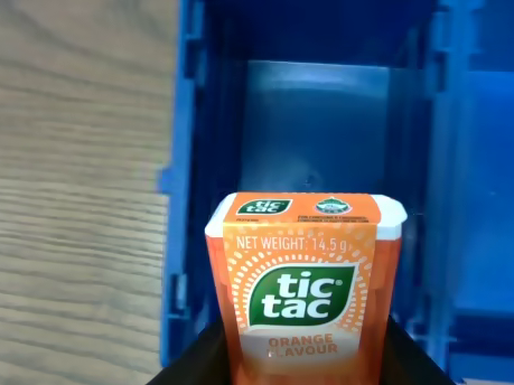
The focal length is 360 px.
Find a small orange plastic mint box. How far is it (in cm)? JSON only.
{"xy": [304, 246], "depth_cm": 6.6}
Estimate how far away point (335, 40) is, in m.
0.18
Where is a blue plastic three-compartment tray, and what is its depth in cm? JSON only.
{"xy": [438, 83], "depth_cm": 12.4}
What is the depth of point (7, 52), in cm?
21.7
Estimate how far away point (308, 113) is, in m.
0.20
